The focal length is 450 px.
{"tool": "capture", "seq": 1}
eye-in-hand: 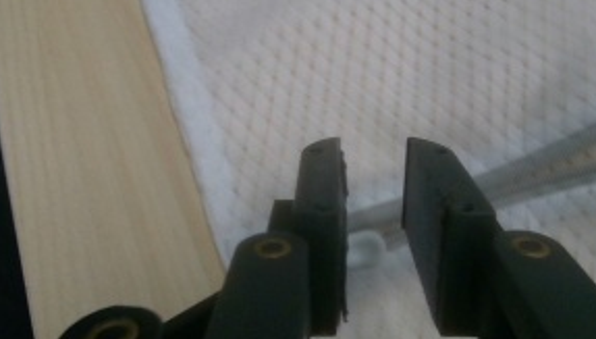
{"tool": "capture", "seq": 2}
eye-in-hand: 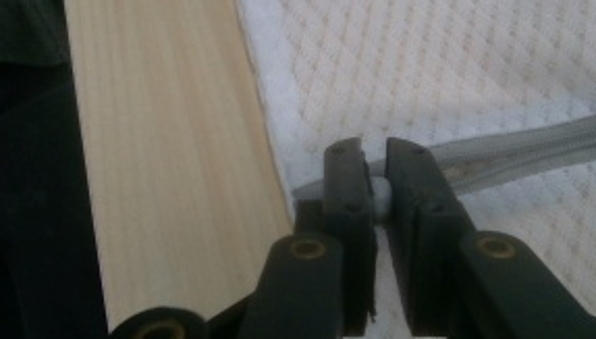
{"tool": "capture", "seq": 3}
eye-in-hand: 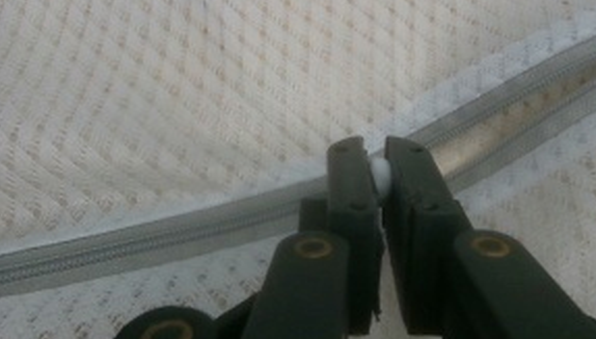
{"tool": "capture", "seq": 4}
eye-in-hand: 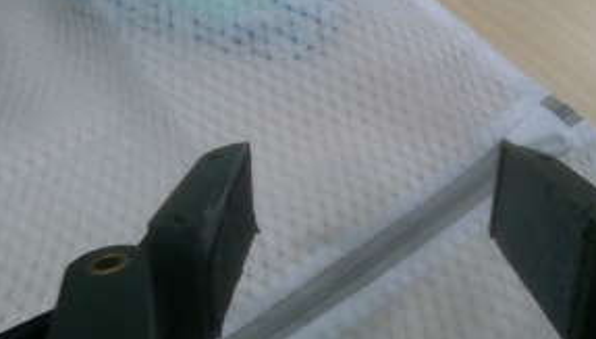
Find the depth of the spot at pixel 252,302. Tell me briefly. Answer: The camera is 0.173 m from the spot at pixel 252,302.
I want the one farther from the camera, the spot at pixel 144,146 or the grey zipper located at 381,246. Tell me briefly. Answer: Probably the spot at pixel 144,146.
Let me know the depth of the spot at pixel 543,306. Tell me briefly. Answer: 0.083 m from the camera.
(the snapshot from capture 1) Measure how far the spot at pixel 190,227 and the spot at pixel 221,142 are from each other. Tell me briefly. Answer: Best guess: 0.030 m.
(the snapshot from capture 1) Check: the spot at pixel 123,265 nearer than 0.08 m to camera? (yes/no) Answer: No.
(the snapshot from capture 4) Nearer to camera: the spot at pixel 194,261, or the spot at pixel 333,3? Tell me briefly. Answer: The nearer one is the spot at pixel 194,261.
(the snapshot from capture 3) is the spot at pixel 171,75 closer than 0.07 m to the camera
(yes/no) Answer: No.
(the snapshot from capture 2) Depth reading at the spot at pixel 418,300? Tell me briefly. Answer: 0.074 m, roughly.
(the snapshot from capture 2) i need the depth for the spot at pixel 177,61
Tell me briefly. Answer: 0.145 m from the camera.
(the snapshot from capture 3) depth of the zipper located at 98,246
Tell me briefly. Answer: Somewhere near 0.107 m.
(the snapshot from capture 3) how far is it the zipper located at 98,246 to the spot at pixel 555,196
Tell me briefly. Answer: Around 0.107 m, point to point.
